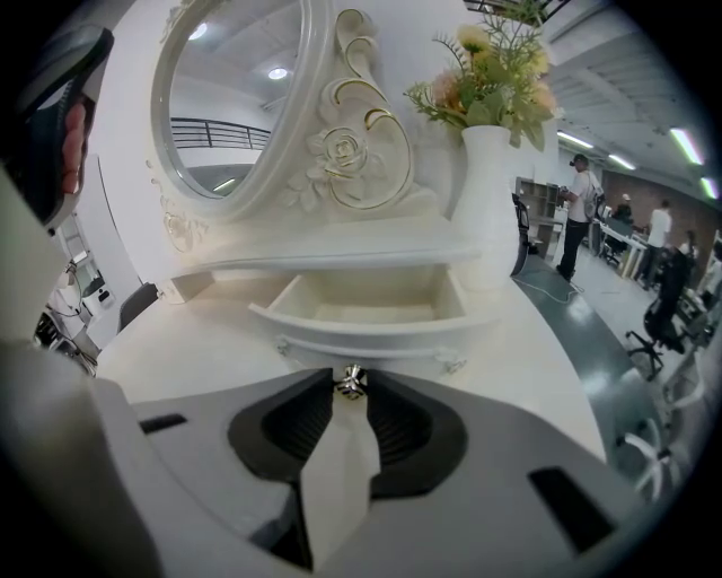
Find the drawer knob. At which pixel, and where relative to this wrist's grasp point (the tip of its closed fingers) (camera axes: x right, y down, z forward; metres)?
(351, 381), offset (0.003, 0.005, -0.008)

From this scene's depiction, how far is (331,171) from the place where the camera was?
8.34 inches

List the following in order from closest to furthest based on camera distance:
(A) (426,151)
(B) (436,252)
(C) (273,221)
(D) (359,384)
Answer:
(D) (359,384), (B) (436,252), (A) (426,151), (C) (273,221)

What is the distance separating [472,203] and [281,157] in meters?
0.27

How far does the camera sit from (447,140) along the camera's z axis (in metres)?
0.17

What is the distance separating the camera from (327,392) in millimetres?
94

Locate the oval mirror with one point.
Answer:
[226, 103]

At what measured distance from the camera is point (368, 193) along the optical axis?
0.738ft

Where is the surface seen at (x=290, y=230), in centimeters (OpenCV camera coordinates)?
(-12.1, -10.3, 28.7)

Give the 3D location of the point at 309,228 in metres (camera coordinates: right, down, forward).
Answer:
(-0.081, -0.100, 0.272)

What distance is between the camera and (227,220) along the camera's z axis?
11.77 inches

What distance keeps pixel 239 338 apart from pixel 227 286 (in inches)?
8.36

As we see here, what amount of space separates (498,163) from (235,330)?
0.44 meters

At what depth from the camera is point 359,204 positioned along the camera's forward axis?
236mm

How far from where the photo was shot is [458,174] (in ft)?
0.62

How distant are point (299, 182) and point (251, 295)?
0.23 meters

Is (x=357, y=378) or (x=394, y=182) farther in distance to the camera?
(x=394, y=182)

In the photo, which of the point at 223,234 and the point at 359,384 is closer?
the point at 359,384

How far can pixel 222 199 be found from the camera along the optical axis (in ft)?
0.90
